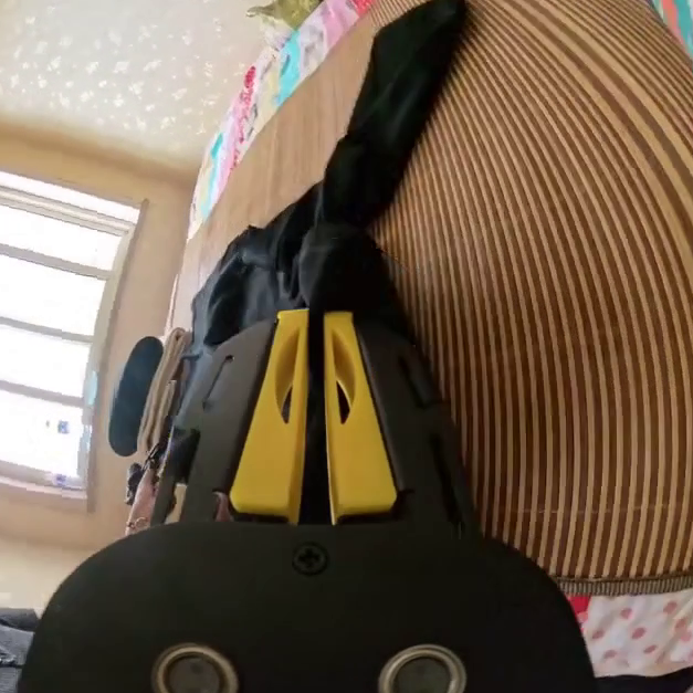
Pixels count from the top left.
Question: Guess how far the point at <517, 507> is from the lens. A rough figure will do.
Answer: I'd estimate 0.19 metres.

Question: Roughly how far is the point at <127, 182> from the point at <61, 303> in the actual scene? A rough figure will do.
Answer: It comes to 1.01 metres.

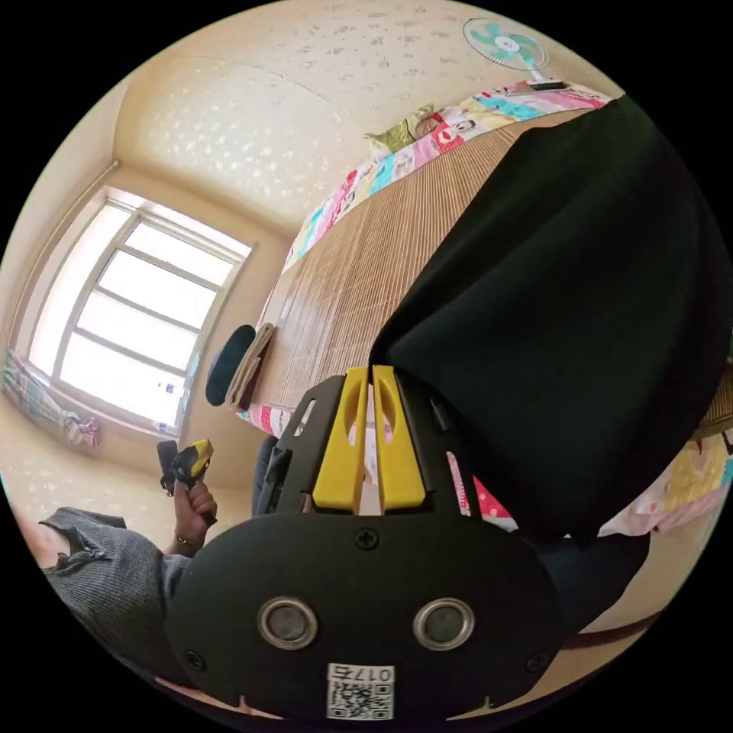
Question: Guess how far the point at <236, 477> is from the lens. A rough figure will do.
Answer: I'd estimate 1.59 metres.

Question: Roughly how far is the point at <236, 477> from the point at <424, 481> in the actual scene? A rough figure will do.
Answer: It comes to 2.11 metres.

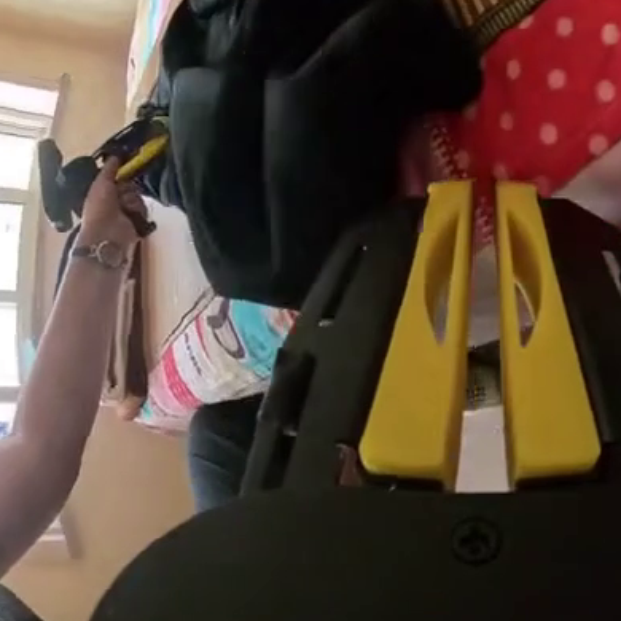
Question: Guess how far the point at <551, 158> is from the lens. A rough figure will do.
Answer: I'd estimate 0.17 metres.

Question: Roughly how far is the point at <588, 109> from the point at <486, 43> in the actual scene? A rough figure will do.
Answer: It comes to 0.07 metres.

